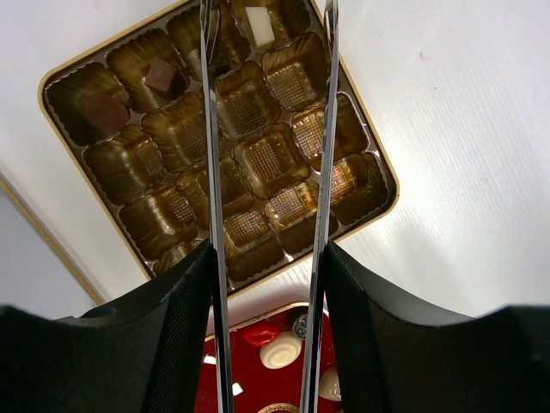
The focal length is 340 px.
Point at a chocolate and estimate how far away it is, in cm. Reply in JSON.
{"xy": [104, 111], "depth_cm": 23.4}
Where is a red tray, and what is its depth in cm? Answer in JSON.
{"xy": [262, 391], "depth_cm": 30.4}
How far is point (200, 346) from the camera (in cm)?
10.7
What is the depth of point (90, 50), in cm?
20.1
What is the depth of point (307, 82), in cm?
25.6
